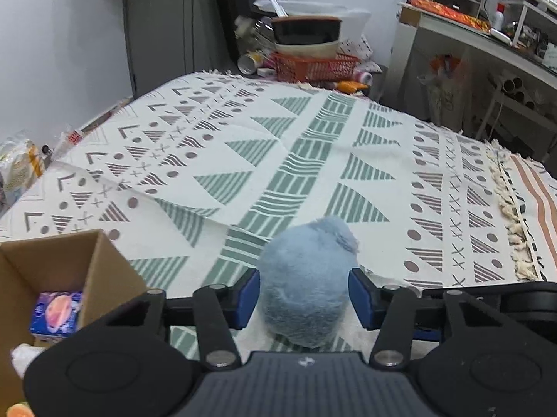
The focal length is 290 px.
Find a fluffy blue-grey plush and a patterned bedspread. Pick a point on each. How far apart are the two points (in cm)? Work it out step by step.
Fluffy blue-grey plush: pixel (305, 266), depth ≈ 19.0 cm
Patterned bedspread: pixel (211, 163), depth ≈ 38.2 cm
Offset across the image ≈ 16.4 cm
Depth offset = 38.2 − 19.0 = 19.2 cm
Distance = √(offset across the image² + depth offset²) = √(16.4² + 19.2²) = 25.3 cm
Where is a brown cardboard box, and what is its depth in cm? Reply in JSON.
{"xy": [84, 262], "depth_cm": 18.1}
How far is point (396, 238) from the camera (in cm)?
30.1
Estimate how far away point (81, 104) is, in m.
1.034
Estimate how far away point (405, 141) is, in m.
0.452
